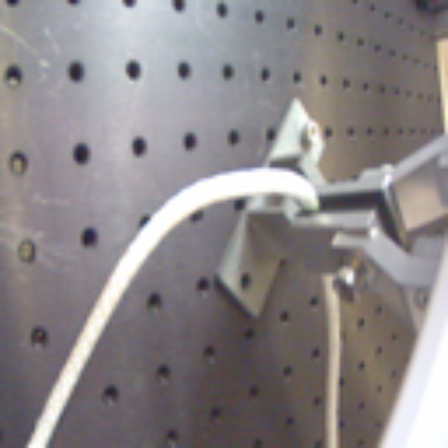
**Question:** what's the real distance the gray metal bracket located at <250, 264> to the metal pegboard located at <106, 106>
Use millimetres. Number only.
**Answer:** 85

